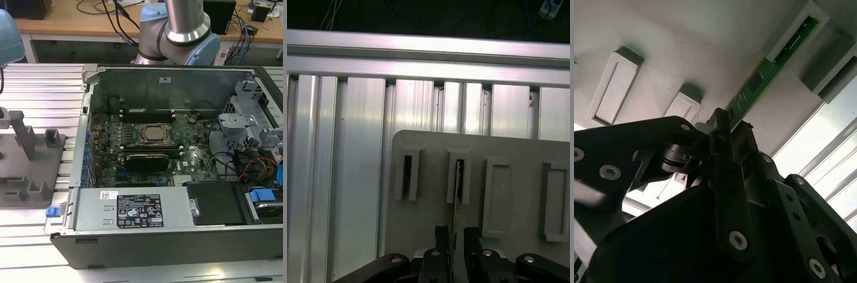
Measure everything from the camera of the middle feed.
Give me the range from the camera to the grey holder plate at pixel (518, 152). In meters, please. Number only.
0.180
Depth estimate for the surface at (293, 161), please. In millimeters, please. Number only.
196
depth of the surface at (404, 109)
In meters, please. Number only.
0.193
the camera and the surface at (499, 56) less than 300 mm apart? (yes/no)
yes
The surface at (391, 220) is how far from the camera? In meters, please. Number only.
0.184
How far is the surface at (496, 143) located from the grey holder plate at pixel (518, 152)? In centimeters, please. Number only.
1.9
